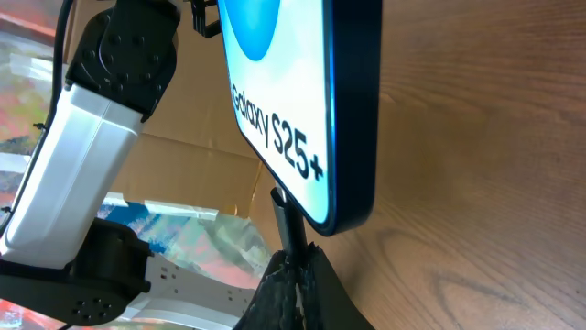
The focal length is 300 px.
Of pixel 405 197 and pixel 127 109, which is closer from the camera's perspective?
pixel 127 109

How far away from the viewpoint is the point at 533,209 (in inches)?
11.76

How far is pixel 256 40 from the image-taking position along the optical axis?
6.1cm

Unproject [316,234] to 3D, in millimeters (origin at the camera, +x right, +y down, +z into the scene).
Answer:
(56, 151, 636)

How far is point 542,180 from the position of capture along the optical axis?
29.7 centimetres

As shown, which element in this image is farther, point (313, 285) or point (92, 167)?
point (92, 167)

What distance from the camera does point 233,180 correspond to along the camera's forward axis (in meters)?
0.99

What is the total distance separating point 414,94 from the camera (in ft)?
1.55

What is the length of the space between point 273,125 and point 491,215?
0.36 m

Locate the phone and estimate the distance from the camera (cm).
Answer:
(302, 92), 4.5 cm

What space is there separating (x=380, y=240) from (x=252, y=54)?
458mm

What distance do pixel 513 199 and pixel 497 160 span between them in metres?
0.05

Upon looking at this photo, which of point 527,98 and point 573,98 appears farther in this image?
point 527,98

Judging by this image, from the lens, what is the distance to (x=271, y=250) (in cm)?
83.2

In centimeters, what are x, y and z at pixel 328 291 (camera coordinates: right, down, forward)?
(0.9, 2.8, 6.6)

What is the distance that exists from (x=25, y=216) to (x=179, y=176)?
70.4 cm

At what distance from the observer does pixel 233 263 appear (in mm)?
1086

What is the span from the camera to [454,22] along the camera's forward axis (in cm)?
43.2
